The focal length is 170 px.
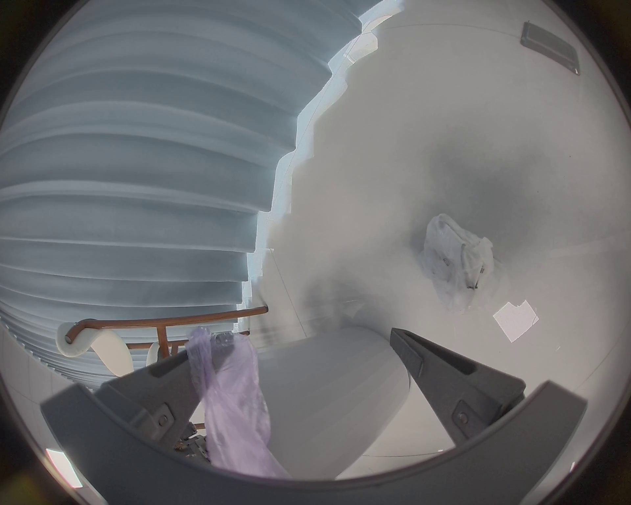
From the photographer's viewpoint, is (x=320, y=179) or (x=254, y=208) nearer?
(x=320, y=179)

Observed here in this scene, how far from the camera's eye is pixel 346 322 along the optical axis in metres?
0.319

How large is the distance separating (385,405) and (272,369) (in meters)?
0.149

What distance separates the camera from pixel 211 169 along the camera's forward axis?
406mm

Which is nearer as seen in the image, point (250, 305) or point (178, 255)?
point (178, 255)

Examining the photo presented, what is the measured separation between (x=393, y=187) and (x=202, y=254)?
69.6 centimetres

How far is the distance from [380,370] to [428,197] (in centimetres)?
23.8

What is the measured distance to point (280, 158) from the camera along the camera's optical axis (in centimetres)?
54.0

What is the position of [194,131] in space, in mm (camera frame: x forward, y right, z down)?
(339, -327, -335)

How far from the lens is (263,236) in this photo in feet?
2.154

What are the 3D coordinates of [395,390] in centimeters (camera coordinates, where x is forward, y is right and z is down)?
(17.8, 10.9, 18.3)

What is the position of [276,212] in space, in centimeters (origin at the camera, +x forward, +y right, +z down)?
(56.9, -13.1, -14.4)

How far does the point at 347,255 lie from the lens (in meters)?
0.321

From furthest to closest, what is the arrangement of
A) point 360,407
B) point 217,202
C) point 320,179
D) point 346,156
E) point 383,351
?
1. point 217,202
2. point 320,179
3. point 346,156
4. point 383,351
5. point 360,407

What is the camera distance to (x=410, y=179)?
0.712ft

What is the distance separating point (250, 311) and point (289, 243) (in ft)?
0.996

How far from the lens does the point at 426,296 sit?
20.6 cm

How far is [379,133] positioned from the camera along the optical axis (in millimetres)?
253

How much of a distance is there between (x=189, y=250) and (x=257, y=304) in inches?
14.18

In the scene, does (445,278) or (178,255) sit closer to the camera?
(445,278)

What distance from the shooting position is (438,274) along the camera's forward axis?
160 mm

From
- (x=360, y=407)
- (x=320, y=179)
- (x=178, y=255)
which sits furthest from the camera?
(x=178, y=255)

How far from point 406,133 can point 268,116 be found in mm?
350
